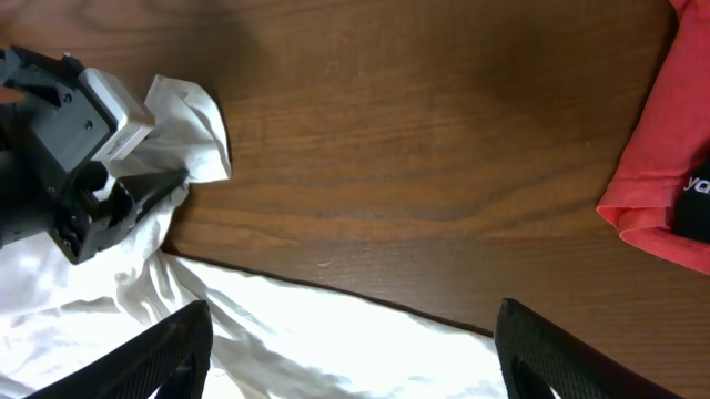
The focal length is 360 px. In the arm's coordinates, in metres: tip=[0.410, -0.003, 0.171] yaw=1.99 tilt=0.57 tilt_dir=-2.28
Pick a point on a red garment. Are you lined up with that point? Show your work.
Red garment: at (669, 144)
Going straight down, the gripper lands at: (416, 265)
Gap right in the picture ≈ 0.154 m
Gap up in the picture ≈ 0.080 m
Picture right, in the arm's axes = (cos(yaw), sin(yaw)) = (cos(1.99), sin(1.99)) = (-0.407, 0.913)
Picture up, in the arm's axes = (-sin(yaw), cos(yaw)) = (-0.913, -0.407)
Move = gap right × picture right + gap up × picture up = 0.154 × (-0.407, 0.913) + 0.080 × (-0.913, -0.407) = (-0.136, 0.108) m
Goal = tip + move = (0.410, -0.003) + (-0.136, 0.108) = (0.274, 0.105) m
Length of the move = √((-0.136)² + 0.108²) = 0.174 m
Lined up (within 0.02 m)? 0.174 ≥ 0.02, so no
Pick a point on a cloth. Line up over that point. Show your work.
Cloth: at (312, 343)
Going straight down, the gripper lands at: (416, 265)
Gap right in the picture ≈ -0.082 m
Gap up in the picture ≈ -0.063 m
Picture right, in the arm's axes = (cos(yaw), sin(yaw)) = (cos(1.99), sin(1.99)) = (-0.407, 0.913)
Picture up, in the arm's axes = (-sin(yaw), cos(yaw)) = (-0.913, -0.407)
Move = gap right × picture right + gap up × picture up = -0.082 × (-0.407, 0.913) + (-0.063) × (-0.913, -0.407) = (0.091, -0.049) m
Goal = tip + move = (0.410, -0.003) + (0.091, -0.049) = (0.501, -0.052) m
Length of the move = √(0.091² + (-0.049)²) = 0.103 m
Lined up before moving (within 0.02 m)? 0.103 ≥ 0.02, so no
